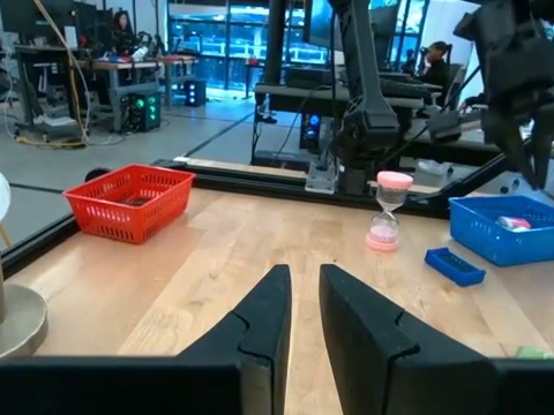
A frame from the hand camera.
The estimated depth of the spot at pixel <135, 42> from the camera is 4.12 m.
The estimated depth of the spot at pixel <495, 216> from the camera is 0.56 m.
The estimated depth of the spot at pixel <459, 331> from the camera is 0.36 m.
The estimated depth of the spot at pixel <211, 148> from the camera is 3.66 m.
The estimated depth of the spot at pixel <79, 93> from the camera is 3.80 m.
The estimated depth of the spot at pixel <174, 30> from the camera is 4.47 m.
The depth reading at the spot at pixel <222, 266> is 0.43 m.
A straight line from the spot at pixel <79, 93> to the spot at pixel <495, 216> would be 4.19 m long.
